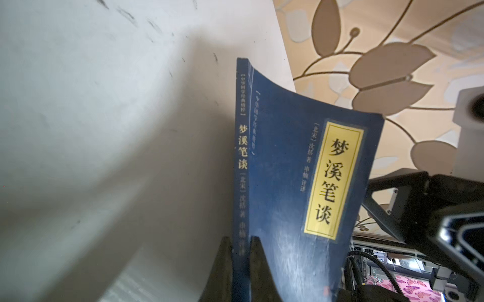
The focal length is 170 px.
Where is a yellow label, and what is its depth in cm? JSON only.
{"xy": [341, 139], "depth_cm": 15.3}
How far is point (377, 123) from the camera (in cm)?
15.5
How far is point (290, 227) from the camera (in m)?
0.138
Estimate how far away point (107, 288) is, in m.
0.081
